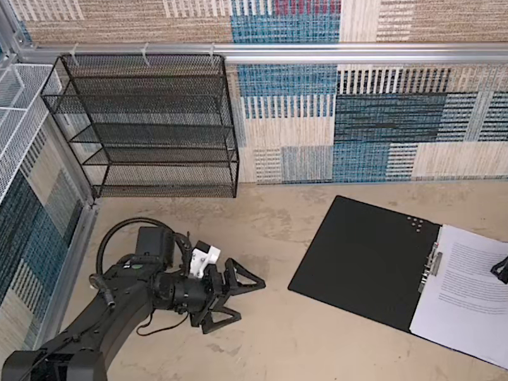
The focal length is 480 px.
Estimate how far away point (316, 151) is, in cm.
119.8
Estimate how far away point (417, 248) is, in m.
1.113
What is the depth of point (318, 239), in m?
1.123
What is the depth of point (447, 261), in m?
1.072
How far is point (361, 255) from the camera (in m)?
1.092
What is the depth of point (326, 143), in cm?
117.7
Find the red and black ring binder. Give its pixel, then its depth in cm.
(383, 244), 111.9 cm
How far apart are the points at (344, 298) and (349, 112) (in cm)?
43.0
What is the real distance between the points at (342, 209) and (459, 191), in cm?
30.7
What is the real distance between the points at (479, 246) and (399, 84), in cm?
40.8
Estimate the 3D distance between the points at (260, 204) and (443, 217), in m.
0.453
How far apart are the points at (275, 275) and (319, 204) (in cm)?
23.7
